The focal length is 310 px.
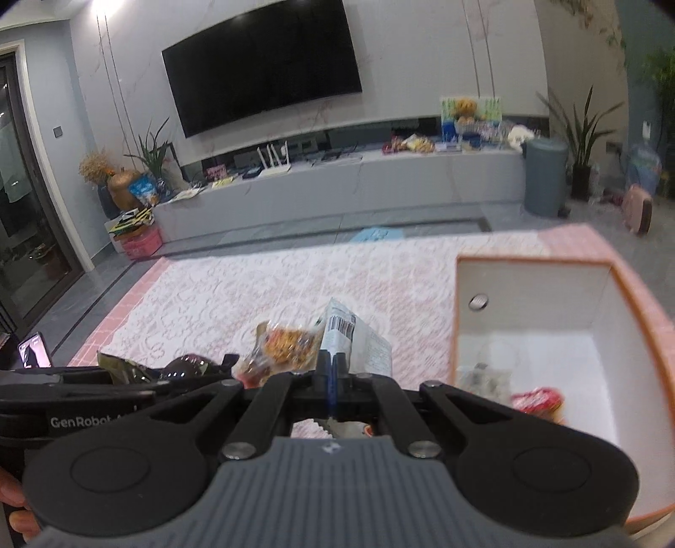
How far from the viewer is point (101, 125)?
1882mm

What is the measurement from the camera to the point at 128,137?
1945mm

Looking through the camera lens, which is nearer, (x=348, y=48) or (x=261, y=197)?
(x=348, y=48)

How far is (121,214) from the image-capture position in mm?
2103

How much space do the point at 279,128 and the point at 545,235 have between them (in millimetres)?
1744

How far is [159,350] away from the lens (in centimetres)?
49.7

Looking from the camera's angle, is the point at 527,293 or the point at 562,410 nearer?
the point at 562,410

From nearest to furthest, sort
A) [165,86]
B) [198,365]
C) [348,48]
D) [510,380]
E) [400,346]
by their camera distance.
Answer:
[198,365], [510,380], [400,346], [348,48], [165,86]

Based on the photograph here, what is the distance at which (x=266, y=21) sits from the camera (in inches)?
52.26

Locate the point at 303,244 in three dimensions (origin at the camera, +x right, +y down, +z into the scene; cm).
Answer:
(-15.6, -20.8, 166.2)

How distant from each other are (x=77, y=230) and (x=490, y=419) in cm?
305.4

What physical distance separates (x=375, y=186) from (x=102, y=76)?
237.9cm

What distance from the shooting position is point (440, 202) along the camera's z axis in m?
1.695

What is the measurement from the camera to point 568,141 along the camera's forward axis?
141.2 cm

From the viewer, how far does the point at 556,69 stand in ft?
4.053

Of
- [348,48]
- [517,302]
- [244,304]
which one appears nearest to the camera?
[517,302]

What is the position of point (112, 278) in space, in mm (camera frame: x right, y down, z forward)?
(-1641, -40, 1948)

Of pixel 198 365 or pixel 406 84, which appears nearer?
pixel 198 365

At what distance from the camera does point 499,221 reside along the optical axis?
1463 mm

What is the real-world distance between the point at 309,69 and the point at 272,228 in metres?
0.997

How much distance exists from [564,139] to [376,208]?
132.8 cm

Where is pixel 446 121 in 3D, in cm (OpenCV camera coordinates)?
(67.1, -96.0, 161.6)

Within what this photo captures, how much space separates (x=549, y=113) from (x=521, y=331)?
1.900 m
